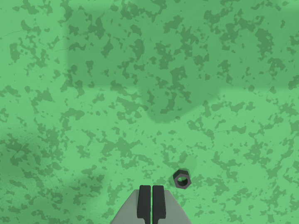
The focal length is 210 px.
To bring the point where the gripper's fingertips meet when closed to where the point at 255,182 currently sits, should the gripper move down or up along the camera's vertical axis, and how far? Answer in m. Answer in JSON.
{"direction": "down", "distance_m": 0.021}

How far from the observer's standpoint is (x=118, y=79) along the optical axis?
15.6 cm

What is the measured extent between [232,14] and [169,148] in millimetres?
108

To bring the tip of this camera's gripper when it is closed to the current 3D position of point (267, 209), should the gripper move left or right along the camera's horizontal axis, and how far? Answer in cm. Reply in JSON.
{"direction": "right", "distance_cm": 10.1}

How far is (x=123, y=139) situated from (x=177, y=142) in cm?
4.3

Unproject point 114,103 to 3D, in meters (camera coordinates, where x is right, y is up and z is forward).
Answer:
(-0.027, 0.007, 0.160)

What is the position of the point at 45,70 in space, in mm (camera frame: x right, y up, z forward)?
(-77, 31, 156)

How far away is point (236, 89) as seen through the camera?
0.513 feet

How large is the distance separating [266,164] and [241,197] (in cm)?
3.6

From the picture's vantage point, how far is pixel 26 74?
0.156 metres

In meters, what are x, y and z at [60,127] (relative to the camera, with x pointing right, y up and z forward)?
(-0.070, -0.012, 0.165)

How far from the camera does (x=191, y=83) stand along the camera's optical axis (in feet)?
0.512

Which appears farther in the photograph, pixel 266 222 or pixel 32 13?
pixel 266 222

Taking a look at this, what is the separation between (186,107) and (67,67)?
9.4cm

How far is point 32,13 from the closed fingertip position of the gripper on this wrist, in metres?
0.146

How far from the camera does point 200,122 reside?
163 millimetres

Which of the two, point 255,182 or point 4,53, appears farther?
point 255,182

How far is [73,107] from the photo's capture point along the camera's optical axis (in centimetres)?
16.2

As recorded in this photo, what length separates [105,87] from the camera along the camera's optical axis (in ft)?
0.517

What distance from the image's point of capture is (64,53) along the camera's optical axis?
6.01 inches

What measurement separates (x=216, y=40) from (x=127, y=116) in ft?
0.281

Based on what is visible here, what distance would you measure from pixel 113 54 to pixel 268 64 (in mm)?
113

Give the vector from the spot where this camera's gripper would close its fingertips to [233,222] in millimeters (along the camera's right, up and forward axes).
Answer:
(72, -59, 89)

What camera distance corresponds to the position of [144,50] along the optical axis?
151 mm
